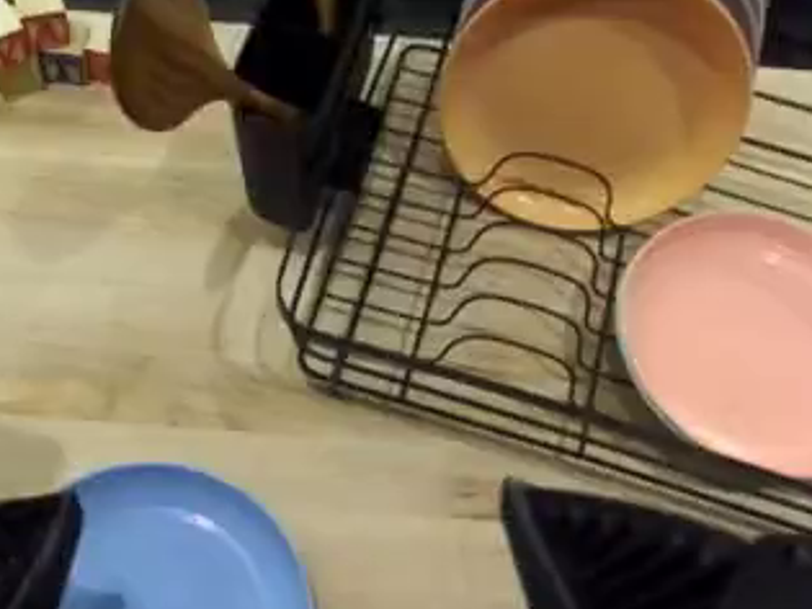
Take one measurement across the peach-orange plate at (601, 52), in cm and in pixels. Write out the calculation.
Physical size ≈ 17.5 cm
Edges: (439, 99), (748, 99)
Size in pixels = 748 − 439 = 309 px
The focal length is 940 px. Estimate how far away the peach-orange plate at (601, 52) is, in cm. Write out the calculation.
Depth = focal length × physical size ÷ size in pixels = 940 × 17.5 ÷ 309 = 53.2 cm
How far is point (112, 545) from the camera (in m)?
0.527
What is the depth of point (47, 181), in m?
0.622
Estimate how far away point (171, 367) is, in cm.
57.5
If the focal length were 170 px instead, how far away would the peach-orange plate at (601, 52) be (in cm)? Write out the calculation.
Depth = focal length × physical size ÷ size in pixels = 170 × 17.5 ÷ 309 = 9.6 cm
